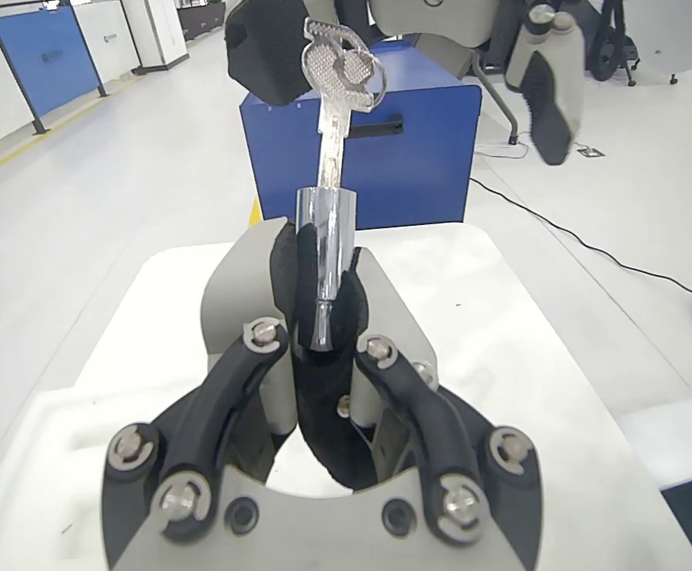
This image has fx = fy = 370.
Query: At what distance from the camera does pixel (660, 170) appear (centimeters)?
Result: 204.4
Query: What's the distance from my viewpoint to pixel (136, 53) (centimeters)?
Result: 506.1
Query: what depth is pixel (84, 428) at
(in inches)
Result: 14.2
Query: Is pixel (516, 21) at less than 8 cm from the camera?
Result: No.
